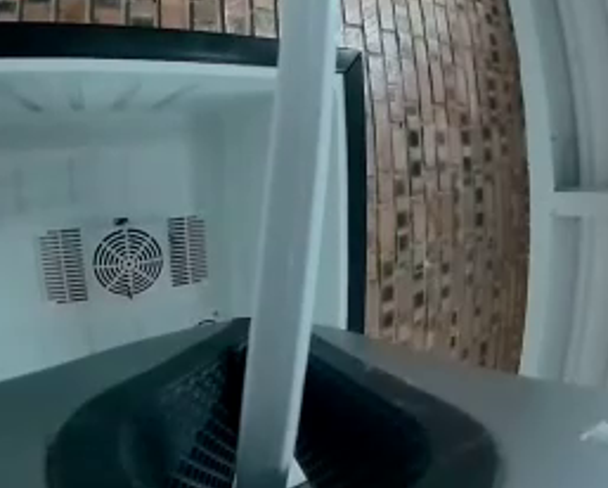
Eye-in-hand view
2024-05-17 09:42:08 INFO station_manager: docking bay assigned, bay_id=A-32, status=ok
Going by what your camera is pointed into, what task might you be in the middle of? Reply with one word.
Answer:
Unloading
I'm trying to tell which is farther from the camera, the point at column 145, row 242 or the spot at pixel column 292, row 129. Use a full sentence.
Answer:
Given the point at column 145, row 242 and the spot at pixel column 292, row 129, the farther one from the lens is the point at column 145, row 242.
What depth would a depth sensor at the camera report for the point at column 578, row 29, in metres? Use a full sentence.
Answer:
The point at column 578, row 29 has a depth from the camera of 1.248 m.
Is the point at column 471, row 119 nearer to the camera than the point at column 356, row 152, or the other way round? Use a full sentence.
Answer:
Between the point at column 356, row 152 and the point at column 471, row 119, the one that comes first in depth is the point at column 356, row 152.
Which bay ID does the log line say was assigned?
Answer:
Bay A-32
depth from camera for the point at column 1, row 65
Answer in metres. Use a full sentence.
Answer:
Measured from the camera, the point at column 1, row 65 is 0.132 m away.
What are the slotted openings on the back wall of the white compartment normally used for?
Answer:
Letting air flow through
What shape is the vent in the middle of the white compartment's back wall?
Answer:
The vent is round, with slots arranged in rings.
